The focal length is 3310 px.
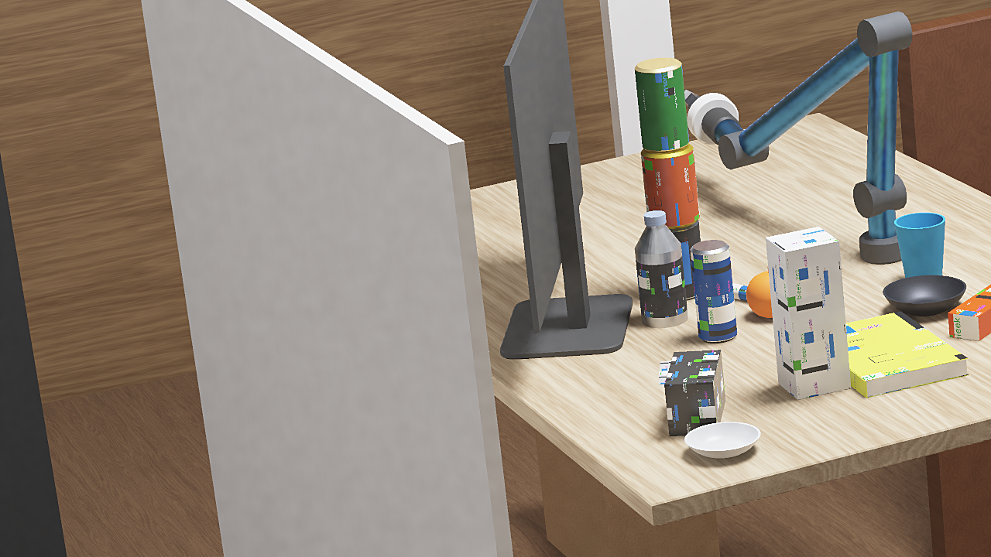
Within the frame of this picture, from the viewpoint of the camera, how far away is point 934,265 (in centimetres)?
462.1

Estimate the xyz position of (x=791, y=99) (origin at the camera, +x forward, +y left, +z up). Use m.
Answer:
(4.818, -0.430, 0.261)

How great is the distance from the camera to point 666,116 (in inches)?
181.17

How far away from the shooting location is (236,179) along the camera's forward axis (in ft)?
15.502

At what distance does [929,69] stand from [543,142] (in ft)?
4.198

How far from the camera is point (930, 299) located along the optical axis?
4.574m

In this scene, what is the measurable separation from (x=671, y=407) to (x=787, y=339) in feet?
0.625

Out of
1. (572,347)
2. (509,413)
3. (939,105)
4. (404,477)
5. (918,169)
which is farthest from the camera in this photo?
(509,413)

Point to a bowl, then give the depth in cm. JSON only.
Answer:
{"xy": [722, 439], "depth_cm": 416.8}

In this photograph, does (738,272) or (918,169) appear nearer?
(738,272)

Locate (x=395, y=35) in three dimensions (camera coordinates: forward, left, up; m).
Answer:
(7.290, 0.221, 0.536)

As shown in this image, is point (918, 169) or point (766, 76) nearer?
point (918, 169)

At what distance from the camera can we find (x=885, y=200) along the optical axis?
15.478 feet

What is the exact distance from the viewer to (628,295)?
15.447 ft

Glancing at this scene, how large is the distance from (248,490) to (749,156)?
0.920 m

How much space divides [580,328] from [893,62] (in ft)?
1.888

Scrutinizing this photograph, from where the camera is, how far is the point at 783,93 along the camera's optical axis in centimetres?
760.1

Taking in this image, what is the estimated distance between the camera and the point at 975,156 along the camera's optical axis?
563.2 centimetres
